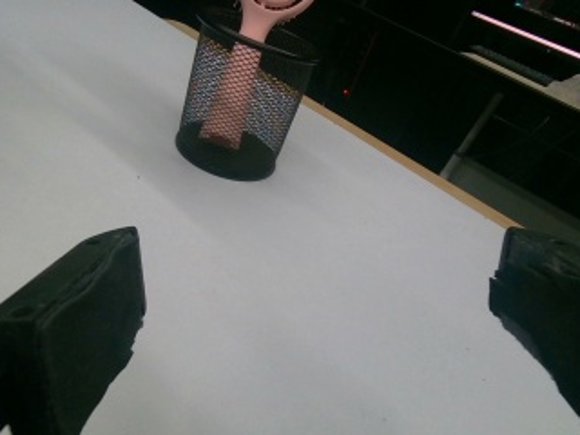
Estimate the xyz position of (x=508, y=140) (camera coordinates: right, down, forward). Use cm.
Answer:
(87.1, -30.8, 157.3)

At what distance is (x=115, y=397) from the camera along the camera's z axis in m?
0.143

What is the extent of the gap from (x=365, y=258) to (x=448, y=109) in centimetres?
153.2

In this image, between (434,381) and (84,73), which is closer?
(434,381)

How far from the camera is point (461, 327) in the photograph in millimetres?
247

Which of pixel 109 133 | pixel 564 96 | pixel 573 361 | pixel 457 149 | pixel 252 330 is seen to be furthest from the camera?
pixel 457 149

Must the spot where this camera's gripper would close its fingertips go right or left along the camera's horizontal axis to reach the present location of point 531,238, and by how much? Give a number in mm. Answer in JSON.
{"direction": "right", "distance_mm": 40}

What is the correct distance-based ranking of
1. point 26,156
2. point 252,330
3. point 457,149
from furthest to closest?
1. point 457,149
2. point 26,156
3. point 252,330

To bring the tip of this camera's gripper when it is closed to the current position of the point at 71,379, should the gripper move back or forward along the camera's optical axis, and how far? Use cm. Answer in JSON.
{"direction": "back", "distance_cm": 5.2}

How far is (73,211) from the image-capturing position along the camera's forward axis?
0.210 m

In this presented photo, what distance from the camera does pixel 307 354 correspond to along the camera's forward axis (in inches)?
7.44

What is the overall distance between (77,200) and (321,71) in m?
1.644

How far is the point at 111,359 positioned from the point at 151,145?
0.242m

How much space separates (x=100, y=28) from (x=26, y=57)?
5.99 inches

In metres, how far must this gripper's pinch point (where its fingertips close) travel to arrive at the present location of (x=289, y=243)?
0.142

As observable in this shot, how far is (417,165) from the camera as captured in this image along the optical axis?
53.5 cm

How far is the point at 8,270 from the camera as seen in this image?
0.168m

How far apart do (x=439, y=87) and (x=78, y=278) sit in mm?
1761

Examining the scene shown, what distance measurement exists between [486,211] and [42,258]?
466 mm

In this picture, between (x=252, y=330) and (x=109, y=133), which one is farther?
(x=109, y=133)

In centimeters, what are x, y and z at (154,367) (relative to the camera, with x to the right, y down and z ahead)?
(-5.4, 6.0, 15.7)

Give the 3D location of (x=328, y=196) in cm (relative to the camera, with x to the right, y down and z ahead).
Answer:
(3.2, -1.7, 32.5)

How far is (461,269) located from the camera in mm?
306

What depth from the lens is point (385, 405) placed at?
0.181 metres

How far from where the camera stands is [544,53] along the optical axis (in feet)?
4.461

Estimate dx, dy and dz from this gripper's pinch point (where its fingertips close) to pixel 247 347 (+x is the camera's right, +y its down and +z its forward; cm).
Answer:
(-2.7, 5.3, 6.8)

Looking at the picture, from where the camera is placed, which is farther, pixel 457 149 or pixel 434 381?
pixel 457 149
